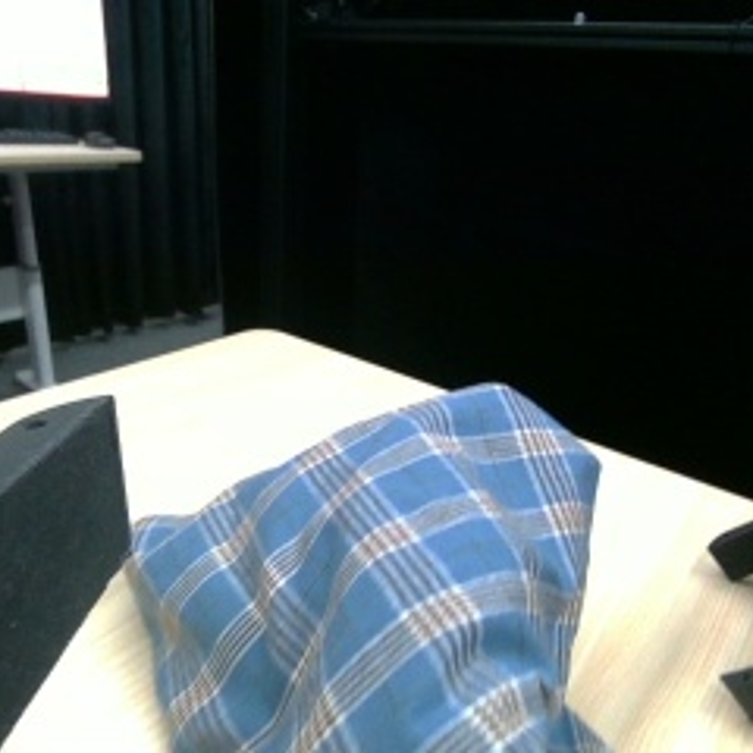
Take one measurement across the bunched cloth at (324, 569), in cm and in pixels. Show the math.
Actual span: about 16.9 cm
Edge pixels: (136, 569), (585, 569)
Span in pixels = 585 - 136 = 449 px
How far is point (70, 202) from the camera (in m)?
2.248
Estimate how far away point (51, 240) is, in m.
2.238
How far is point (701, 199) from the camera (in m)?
1.108
